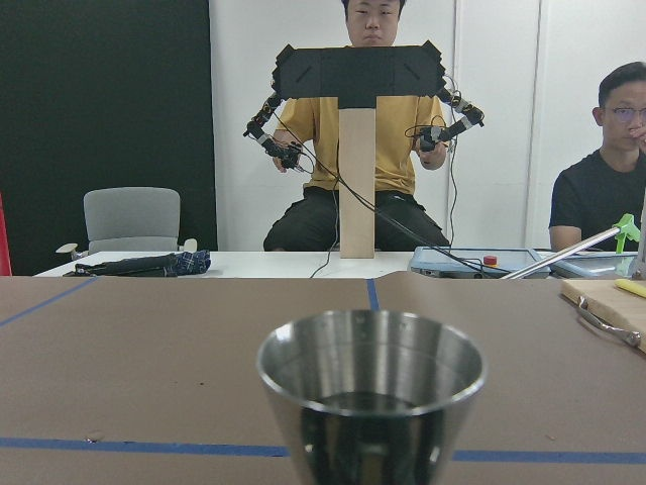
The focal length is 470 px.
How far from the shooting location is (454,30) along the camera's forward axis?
2.367m

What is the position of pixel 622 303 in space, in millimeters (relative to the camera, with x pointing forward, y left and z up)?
(492, -314, -61)

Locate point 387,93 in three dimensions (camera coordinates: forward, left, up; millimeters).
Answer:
(1193, -161, 385)

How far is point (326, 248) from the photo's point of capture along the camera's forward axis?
4.856ft

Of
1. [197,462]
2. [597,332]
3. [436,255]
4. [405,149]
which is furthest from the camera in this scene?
[405,149]

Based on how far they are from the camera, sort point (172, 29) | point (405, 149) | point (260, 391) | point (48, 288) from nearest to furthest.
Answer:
point (260, 391) < point (48, 288) < point (405, 149) < point (172, 29)

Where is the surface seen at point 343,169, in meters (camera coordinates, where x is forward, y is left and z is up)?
(1.239, -0.053, 0.200)

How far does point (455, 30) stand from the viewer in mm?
2363

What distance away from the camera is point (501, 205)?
2.517 meters

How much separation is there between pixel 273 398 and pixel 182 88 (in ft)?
7.569

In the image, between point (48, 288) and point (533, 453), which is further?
point (48, 288)

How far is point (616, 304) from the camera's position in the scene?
48.9 cm

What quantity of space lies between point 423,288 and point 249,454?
38.7 centimetres

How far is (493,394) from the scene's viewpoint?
346mm

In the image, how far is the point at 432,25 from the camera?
2371 millimetres

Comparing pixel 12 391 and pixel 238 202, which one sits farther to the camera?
pixel 238 202

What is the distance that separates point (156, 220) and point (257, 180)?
1.874 feet

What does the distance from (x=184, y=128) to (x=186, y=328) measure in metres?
2.007

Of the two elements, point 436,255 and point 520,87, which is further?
point 520,87

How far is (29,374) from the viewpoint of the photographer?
1.266ft

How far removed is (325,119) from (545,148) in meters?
1.440

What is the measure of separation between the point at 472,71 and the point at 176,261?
196.5cm

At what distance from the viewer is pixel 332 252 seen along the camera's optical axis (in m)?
1.349
